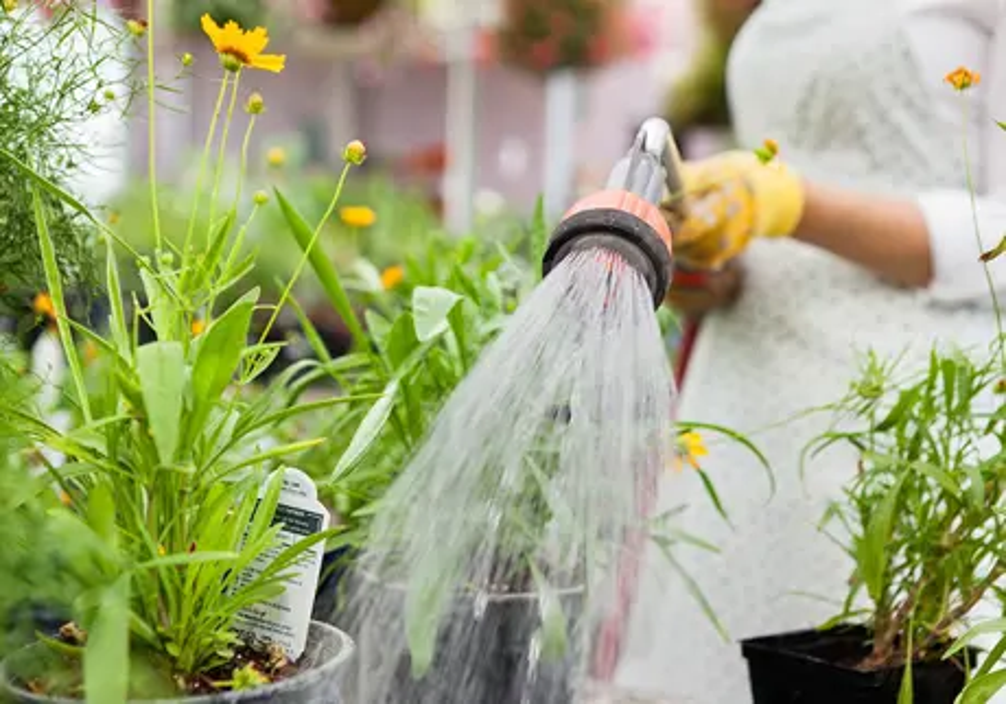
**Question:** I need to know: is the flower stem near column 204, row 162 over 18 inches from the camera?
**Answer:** Yes.

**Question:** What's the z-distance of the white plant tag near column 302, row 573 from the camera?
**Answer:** Approx. 38.9 inches.

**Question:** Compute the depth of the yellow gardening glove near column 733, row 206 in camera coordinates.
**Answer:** Approx. 55.8 inches.

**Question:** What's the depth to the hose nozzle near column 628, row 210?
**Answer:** Approx. 40.3 inches.

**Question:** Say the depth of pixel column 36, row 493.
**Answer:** Approx. 36.1 inches.

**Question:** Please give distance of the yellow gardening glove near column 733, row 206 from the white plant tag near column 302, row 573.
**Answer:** Approx. 21.8 inches.

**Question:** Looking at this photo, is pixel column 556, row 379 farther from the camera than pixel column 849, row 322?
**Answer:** No.

